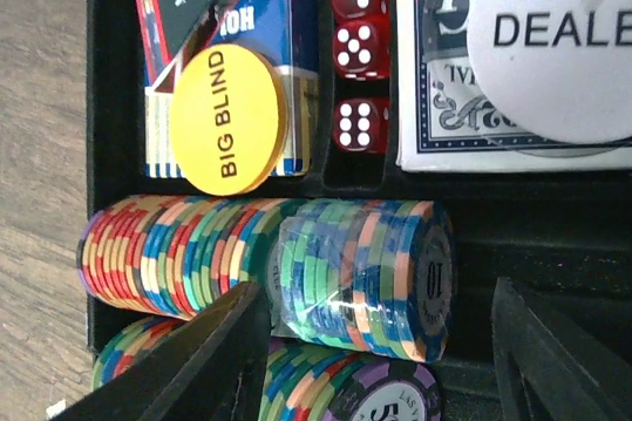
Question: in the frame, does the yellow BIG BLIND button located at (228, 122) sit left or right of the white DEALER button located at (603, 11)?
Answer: left

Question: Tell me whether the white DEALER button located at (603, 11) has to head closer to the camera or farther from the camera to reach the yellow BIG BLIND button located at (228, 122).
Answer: farther

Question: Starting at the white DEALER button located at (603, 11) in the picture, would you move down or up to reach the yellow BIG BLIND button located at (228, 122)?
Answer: down

